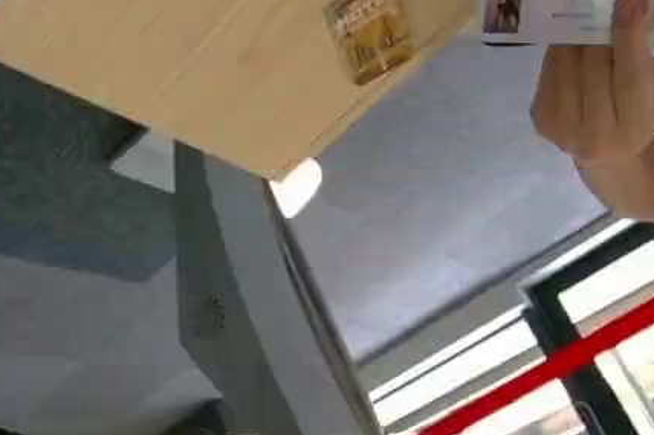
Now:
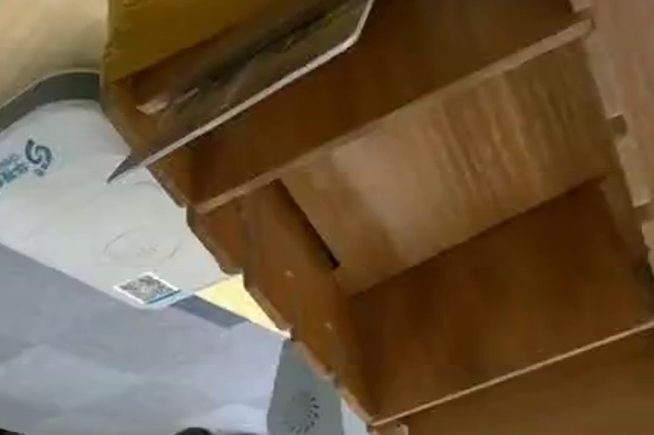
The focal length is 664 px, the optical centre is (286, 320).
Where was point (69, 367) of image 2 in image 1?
[3, 365]
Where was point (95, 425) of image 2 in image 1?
[56, 426]
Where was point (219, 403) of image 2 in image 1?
[173, 372]
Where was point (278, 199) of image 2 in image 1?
out of view
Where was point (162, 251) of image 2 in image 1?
out of view
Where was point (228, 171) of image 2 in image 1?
out of view
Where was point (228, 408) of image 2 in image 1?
[184, 375]
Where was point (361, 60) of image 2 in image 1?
out of view
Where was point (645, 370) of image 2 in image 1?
out of view
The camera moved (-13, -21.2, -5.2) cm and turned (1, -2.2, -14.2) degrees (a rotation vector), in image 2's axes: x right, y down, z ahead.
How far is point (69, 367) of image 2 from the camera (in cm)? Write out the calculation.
Match in image 1: (3, 365)
Lens distortion: small
Without the rotation = (3, 365) rotated by (-1, 2.2, 14.2) degrees = (29, 309)
Shift in y = 309 − 367 = -58 px
Pixels from centre = 309 − 320 = -11 px
Depth = (focal length × move down − pixels from centre × move ahead) / shift = (664 × (-21.2) − (-11) × (-5.2)) / (-58) = (-14076.8 − 57.2) / (-58) = -14134 / (-58) = 243.7 cm
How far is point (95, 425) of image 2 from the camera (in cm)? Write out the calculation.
Match in image 1: (56, 426)
Lens distortion: small
Without the rotation = (56, 426) rotated by (-1, 2.2, 14.2) degrees = (63, 380)
Shift in y = 380 − 425 = -45 px
Pixels from centre = 380 − 320 = 60 px
Depth = (focal length × move down − pixels from centre × move ahead) / shift = (664 × (-21.2) − 60 × (-5.2)) / (-45) = (-14076.8 − (-312)) / (-45) = -13764.8 / (-45) = 305.9 cm
